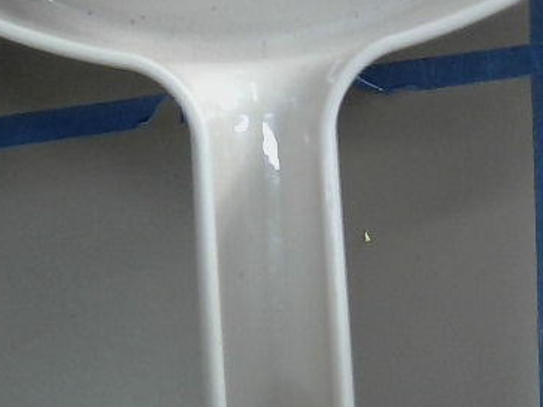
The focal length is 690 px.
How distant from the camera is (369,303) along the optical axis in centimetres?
23.9

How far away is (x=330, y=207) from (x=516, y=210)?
11.3cm

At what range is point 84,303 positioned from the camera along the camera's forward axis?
0.229 meters

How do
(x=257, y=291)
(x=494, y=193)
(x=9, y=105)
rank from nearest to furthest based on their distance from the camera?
(x=257, y=291) → (x=9, y=105) → (x=494, y=193)

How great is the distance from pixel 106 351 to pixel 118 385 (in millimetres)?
13

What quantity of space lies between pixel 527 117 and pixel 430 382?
96 millimetres

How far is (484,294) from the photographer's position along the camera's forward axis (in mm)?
242

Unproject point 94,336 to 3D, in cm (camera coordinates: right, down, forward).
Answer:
(-6.0, 4.5, 23.1)

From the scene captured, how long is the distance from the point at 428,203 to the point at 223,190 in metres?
0.107

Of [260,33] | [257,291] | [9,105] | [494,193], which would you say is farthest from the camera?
[494,193]

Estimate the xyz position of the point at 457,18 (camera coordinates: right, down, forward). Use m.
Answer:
(0.040, -0.040, 0.155)

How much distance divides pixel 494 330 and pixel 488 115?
0.243 feet

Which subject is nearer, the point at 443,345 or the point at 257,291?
the point at 257,291

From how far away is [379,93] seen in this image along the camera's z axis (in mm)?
226

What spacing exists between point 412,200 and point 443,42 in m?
0.051

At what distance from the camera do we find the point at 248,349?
14.5 centimetres

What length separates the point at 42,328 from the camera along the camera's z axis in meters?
0.229

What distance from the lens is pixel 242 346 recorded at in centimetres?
14.5

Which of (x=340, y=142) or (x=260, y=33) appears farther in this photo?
(x=340, y=142)

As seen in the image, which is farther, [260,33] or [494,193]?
[494,193]

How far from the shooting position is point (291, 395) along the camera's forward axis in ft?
0.475

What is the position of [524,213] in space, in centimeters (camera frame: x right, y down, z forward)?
(8.4, 0.4, 23.8)

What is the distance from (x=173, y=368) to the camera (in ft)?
0.773
